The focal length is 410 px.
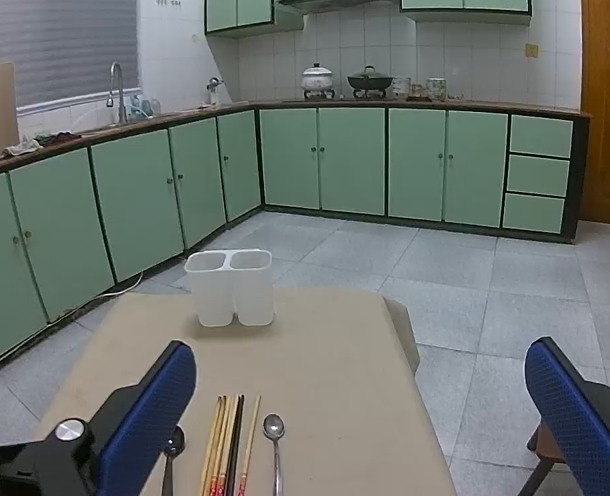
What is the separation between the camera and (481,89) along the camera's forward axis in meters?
2.463

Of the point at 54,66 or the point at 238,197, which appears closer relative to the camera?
the point at 54,66

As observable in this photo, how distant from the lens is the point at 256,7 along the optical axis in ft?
8.345

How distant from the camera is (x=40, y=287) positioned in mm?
1505

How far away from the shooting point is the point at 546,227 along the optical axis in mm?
2118

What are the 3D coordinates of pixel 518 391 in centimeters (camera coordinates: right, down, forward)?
(67.2, 47.7, 113.8)

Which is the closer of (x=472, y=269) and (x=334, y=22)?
(x=472, y=269)

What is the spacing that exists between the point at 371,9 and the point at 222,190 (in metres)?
1.678

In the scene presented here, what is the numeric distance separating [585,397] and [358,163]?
253.7cm

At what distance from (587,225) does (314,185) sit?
1946 millimetres

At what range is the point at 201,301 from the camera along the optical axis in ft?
2.336

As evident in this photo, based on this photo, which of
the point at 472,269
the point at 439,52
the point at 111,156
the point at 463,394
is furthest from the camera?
the point at 439,52

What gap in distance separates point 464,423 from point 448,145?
166.0 centimetres

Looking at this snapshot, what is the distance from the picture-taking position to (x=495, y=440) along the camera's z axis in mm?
978

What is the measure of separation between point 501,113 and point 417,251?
921mm

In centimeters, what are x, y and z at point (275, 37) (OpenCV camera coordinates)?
(-28.6, -169.2, 301.3)

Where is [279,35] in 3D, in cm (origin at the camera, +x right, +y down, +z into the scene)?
(-25.3, -170.6, 299.0)

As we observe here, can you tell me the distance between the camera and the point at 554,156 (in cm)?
194.5

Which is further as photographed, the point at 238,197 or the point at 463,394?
the point at 238,197

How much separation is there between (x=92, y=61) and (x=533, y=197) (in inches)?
108.54

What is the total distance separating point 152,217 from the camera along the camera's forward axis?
204.3 cm

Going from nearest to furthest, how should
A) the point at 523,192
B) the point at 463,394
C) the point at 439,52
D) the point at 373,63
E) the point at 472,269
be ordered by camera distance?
1. the point at 463,394
2. the point at 472,269
3. the point at 523,192
4. the point at 439,52
5. the point at 373,63

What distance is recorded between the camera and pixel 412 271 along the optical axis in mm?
1997
